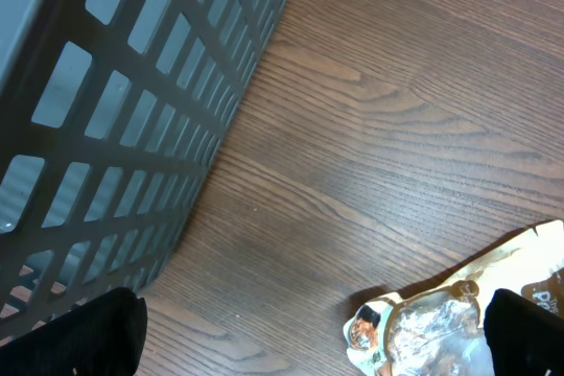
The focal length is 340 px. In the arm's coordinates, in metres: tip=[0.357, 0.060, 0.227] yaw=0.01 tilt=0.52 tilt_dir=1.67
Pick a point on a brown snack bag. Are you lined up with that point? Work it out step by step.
Brown snack bag: at (417, 335)
Where the gripper would land: (313, 237)
Offset right in the picture ~ 0.094 m
Offset up in the picture ~ -0.084 m
Picture right, in the arm's axes = (cos(yaw), sin(yaw)) = (cos(0.01), sin(0.01)) = (1.000, 0.010)
Picture up, in the arm's axes = (-sin(yaw), cos(yaw)) = (-0.010, 1.000)
Move = offset right * picture right + offset up * picture up = 0.094 * (1.000, 0.010) + (-0.084) * (-0.010, 1.000) = (0.095, -0.083) m
Goal = tip + move = (0.357, 0.060) + (0.095, -0.083) = (0.452, -0.023) m
Length of the move = sqrt(0.095**2 + (-0.083)**2) = 0.126 m
Lined up (within 0.02 m)? 0.126 >= 0.02, so no
